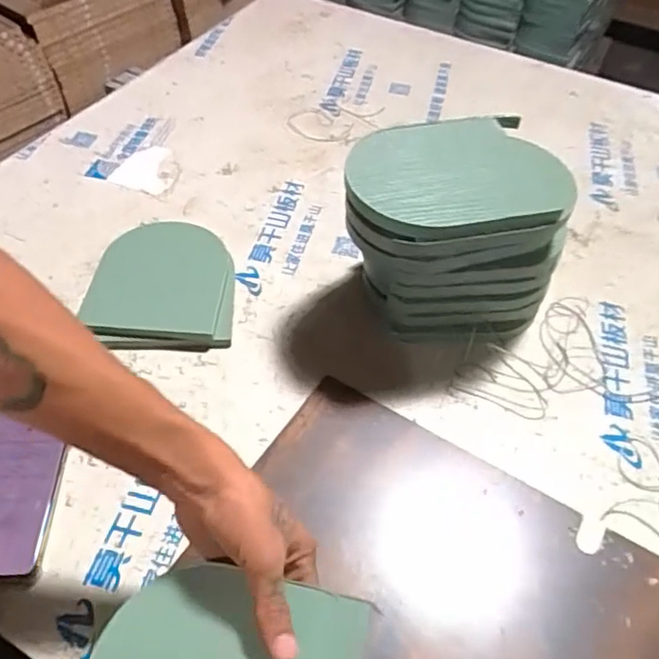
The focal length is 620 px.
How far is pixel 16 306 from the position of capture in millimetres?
361

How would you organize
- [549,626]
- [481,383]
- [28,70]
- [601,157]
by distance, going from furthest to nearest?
[28,70] > [601,157] > [481,383] > [549,626]

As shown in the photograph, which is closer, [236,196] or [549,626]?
[549,626]

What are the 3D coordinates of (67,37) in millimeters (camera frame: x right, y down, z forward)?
(-553, -616, 1309)

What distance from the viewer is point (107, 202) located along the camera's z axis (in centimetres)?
82.8

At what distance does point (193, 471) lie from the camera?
0.402 m

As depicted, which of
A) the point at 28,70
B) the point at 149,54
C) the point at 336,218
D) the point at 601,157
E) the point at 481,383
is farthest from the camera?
the point at 149,54

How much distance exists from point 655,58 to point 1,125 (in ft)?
7.621

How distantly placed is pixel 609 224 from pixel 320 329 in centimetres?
42.9

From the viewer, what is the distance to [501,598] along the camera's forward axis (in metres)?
0.515

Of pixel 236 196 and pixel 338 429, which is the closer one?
pixel 338 429

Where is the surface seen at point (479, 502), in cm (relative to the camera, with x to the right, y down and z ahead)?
(13.6, 15.7, 56.4)

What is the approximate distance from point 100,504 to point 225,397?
0.502 ft

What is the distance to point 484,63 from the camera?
105.9 centimetres

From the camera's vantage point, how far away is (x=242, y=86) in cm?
101.7

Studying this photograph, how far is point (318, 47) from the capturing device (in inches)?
42.34

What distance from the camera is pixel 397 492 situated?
1.876ft

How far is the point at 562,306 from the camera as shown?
0.704 m

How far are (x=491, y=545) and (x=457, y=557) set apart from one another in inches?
1.26

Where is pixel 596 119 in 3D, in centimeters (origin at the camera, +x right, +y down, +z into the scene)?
(41.6, -32.8, 96.7)

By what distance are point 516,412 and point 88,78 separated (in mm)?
1220

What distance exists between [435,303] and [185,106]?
0.576 metres

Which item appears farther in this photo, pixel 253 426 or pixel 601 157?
pixel 601 157
